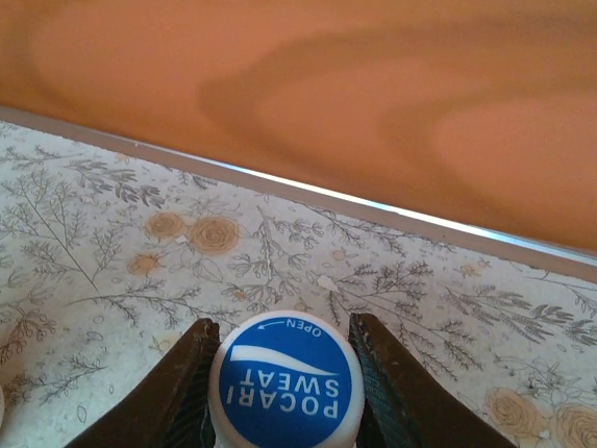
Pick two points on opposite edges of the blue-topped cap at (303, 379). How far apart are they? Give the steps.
True span ≈ 2.9 cm
Edge pixels: (210, 379), (362, 379)
Span in pixels = 362 - 210 = 152 px
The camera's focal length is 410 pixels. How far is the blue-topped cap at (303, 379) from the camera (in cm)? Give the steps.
Depth = focal length · true span / span in pixels = 410 · 2.9 / 152 = 7.8 cm
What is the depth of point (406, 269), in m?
0.30
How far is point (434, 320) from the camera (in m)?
0.27
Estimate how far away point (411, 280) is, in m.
0.29
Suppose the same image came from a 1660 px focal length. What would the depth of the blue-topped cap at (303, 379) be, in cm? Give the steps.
Depth = focal length · true span / span in pixels = 1660 · 2.9 / 152 = 31.7 cm
